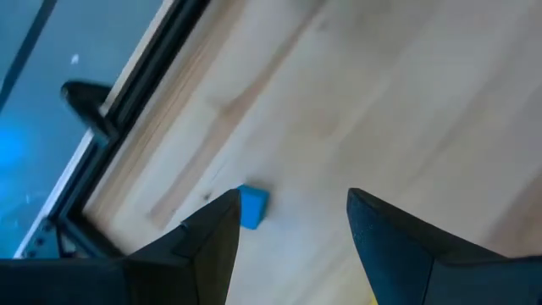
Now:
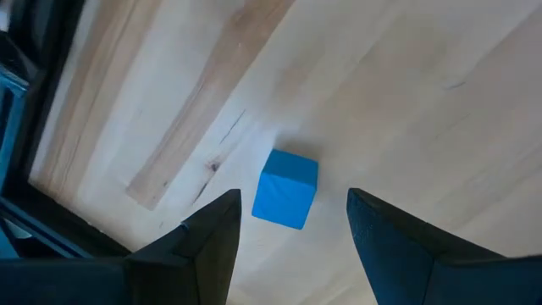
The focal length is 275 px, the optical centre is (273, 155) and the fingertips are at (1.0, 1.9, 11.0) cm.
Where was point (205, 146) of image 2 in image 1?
[201, 183]
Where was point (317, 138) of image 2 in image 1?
[269, 177]
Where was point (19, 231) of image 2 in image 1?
[68, 246]
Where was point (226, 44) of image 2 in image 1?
[218, 123]
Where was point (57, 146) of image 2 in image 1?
[109, 186]
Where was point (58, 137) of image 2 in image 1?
[111, 180]
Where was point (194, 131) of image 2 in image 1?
[196, 174]
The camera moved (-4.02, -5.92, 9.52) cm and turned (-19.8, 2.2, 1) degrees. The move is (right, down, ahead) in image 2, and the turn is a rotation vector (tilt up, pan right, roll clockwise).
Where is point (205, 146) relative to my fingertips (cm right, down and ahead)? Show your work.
In image 1: (201, 183)
Lens distortion: small
Corrected for the turn = (201, 183) rotated by (19.8, -2.2, -1) degrees = (187, 88)
Disparity in y = 88 - 146 = -58 px
Pixels from centre = 88 - 155 = -67 px
Depth = (focal length * move down - pixels from centre * move ahead) / disparity = (275 * (-5.92) - (-67) * 9.52) / (-58) = (-1628 - (-637.84)) / (-58) = -990.16 / (-58) = 17.1 cm
Right of the camera = (x - centre x) * depth / focal length = (205 - 273) * 17.1 / 275 = -4.2 cm
Down from the camera = (y - centre y) * depth / focal length = (146 - 155) * 17.1 / 275 = -0.6 cm
Offset = (right, down, depth) - fingertips = (-4.2, -0.6, 17.1) - (1.0, 1.9, 11.0) = (-5.2, -2.5, 6.1) cm
Between the fingers? no
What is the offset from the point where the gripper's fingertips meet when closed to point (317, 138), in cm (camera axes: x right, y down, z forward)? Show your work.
In image 1: (269, 177)
Lens distortion: small
Corrected for the turn = (269, 177) rotated by (19.8, -2.2, -1) degrees = (258, 80)
Disparity in x = 258 - 317 = -59 px
Pixels from centre = 258 - 273 = -15 px
Depth = (focal length * move right - pixels from centre * move ahead) / disparity = (275 * (-4.02) - (-15) * 9.52) / (-59) = (-1105.5 - (-142.8)) / (-59) = -962.7 / (-59) = 16.3 cm
Right of the camera = (x - centre x) * depth / focal length = (317 - 273) * 16.3 / 275 = 2.6 cm
Down from the camera = (y - centre y) * depth / focal length = (138 - 155) * 16.3 / 275 = -1.0 cm
Offset = (right, down, depth) - fingertips = (2.6, -1.0, 16.3) - (1.0, 1.9, 11.0) = (1.6, -2.9, 5.3) cm
Between the fingers? no
